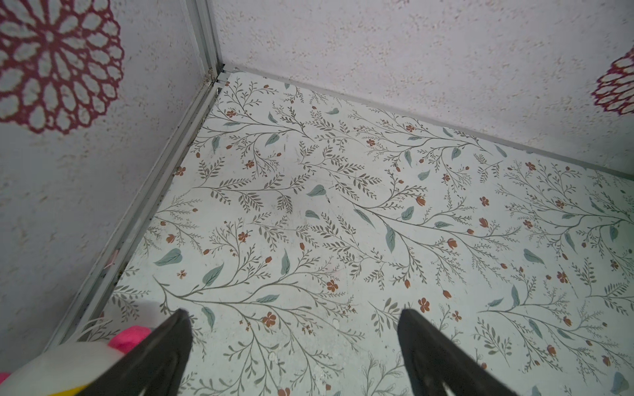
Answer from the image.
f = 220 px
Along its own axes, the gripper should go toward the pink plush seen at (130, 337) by 16.7 cm left and 13.3 cm down.
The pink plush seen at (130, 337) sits 22.4 cm from the camera.
